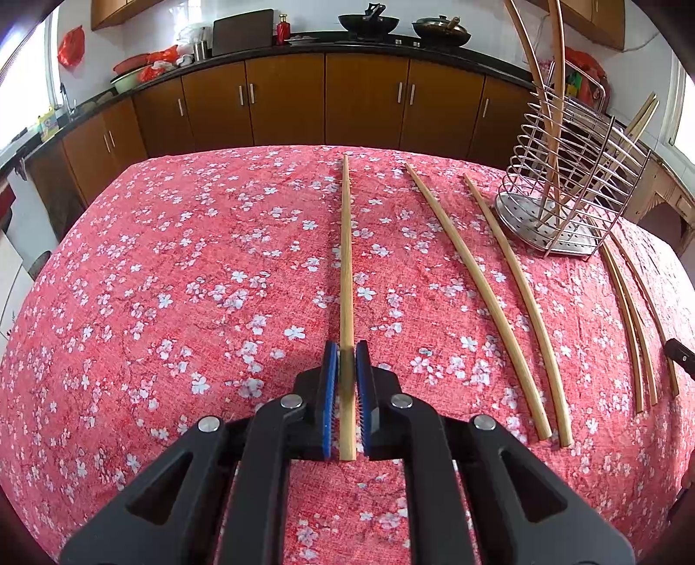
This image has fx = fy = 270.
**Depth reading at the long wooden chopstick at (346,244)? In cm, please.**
17.5 centimeters

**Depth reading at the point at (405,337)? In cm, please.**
13.6 centimeters

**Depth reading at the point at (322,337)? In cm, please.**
13.5 centimeters

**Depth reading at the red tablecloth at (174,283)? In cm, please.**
15.2 centimeters

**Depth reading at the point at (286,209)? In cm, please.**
20.3 centimeters

